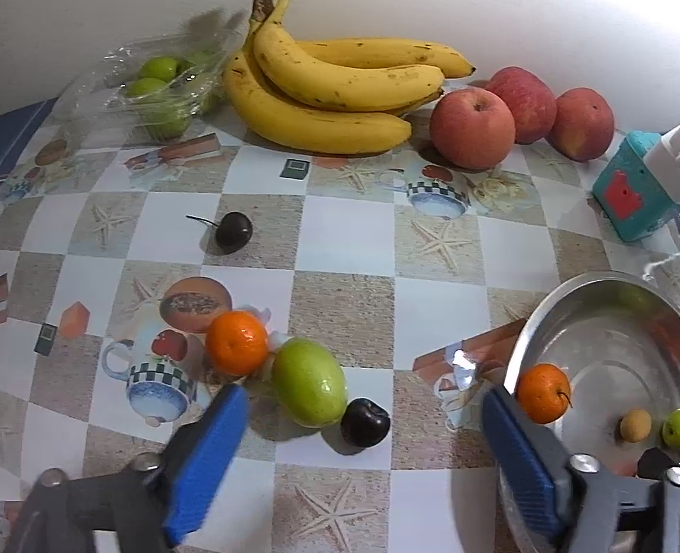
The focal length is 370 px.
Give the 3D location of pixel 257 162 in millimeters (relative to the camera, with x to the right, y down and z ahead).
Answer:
(-67, -92, 280)

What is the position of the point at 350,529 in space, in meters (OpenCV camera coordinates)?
(0.004, 0.140, 0.167)

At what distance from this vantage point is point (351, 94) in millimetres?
250

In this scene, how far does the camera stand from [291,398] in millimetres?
172

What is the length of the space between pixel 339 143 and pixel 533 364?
213mm

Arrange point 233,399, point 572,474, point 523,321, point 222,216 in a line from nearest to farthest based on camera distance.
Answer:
1. point 572,474
2. point 233,399
3. point 523,321
4. point 222,216

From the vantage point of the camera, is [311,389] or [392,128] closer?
[311,389]

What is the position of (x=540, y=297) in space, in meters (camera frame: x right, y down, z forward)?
(0.145, 0.015, 0.235)

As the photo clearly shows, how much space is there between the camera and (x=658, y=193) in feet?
0.683

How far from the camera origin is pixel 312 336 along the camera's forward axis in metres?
0.219

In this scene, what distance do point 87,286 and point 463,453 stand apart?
283mm

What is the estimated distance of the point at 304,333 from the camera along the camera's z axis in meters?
0.220

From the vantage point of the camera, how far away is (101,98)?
0.303 metres

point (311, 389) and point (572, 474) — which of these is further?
point (311, 389)

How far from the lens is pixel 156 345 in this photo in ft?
0.697

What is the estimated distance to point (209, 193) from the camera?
265 millimetres

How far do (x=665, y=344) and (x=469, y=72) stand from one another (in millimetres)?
296

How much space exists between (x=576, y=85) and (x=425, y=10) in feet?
0.653

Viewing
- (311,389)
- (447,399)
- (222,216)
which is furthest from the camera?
(222,216)

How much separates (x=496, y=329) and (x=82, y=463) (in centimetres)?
29.0

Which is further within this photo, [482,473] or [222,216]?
[222,216]

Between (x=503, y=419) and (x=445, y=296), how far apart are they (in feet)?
0.487

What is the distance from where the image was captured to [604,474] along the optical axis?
59 mm
